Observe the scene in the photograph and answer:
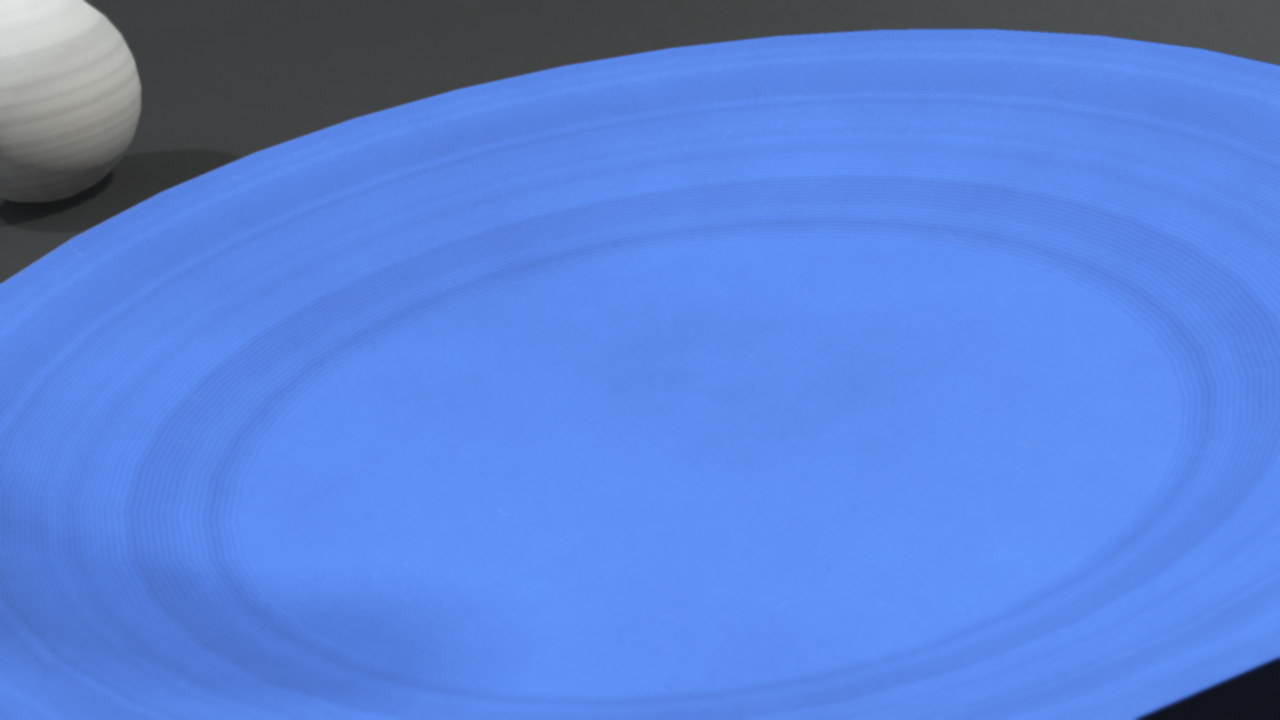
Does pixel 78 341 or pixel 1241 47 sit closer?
pixel 78 341

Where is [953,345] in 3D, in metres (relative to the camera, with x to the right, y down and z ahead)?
(0.045, -0.002, 0.312)

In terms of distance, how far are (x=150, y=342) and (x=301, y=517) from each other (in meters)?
0.053

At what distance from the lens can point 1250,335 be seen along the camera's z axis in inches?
11.54

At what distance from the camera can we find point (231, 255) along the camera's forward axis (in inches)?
13.89

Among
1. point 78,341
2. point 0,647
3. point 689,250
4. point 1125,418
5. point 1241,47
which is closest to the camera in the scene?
point 0,647

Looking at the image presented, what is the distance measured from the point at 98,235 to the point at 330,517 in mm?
84

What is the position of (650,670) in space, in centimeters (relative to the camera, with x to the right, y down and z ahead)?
(0.1, 3.5, 24.8)

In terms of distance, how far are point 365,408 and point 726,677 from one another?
0.315ft

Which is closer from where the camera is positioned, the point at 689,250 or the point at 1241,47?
the point at 689,250

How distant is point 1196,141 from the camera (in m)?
0.337

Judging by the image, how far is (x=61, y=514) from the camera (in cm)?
28.6

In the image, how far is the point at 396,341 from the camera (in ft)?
1.121

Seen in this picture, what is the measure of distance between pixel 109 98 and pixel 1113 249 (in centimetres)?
20.2

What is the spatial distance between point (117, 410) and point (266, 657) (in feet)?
0.238

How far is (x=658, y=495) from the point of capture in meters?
0.284

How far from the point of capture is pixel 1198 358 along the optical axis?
0.967 feet

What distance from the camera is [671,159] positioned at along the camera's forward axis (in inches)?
14.77

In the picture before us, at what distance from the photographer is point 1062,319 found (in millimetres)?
314

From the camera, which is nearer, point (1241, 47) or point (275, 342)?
point (275, 342)

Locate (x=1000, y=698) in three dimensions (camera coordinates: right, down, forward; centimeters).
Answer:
(3.5, 3.3, 21.2)

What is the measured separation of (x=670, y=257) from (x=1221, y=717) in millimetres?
148

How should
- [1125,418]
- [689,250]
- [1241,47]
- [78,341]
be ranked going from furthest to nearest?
[1241,47] > [689,250] > [78,341] > [1125,418]
